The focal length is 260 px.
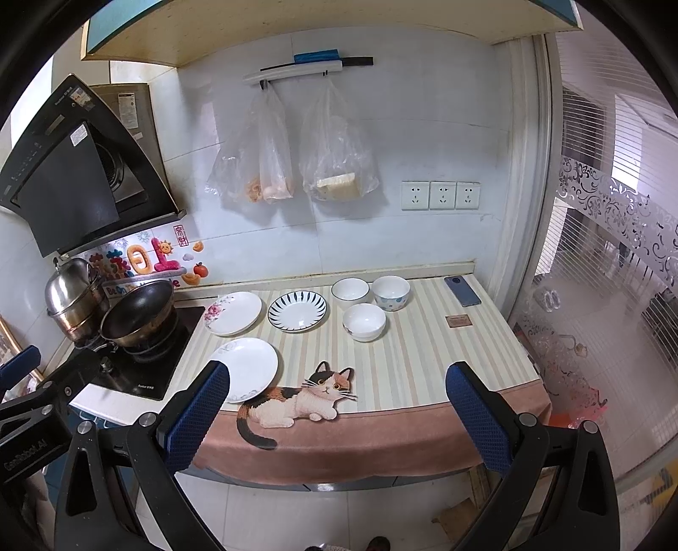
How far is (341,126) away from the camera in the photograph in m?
0.530

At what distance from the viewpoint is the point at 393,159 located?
65.1 centimetres

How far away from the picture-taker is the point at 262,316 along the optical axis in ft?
2.612

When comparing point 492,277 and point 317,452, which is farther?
point 492,277

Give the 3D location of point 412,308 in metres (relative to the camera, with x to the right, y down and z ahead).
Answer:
(0.226, 0.062, 0.760)

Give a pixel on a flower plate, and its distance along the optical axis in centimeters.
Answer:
(232, 313), 82.5 centimeters

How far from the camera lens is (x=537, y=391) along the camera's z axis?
45.9 cm

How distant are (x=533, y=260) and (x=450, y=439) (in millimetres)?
573

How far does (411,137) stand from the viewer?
1.999 ft

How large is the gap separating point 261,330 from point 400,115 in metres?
0.722

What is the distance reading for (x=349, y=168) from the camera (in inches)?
23.25

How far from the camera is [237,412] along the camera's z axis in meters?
0.527

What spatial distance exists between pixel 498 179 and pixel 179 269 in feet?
3.764

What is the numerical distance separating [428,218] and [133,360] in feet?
3.500

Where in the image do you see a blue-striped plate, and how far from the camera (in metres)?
(298, 311), 0.801 metres

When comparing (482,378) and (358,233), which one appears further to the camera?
(358,233)

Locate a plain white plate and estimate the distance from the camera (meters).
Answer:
[248,367], 0.636 meters

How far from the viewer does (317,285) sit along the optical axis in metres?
0.891

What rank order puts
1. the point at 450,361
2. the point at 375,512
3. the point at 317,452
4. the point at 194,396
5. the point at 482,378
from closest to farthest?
1. the point at 194,396
2. the point at 317,452
3. the point at 482,378
4. the point at 450,361
5. the point at 375,512

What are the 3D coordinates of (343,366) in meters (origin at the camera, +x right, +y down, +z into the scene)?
(0.015, 0.192, 0.620)
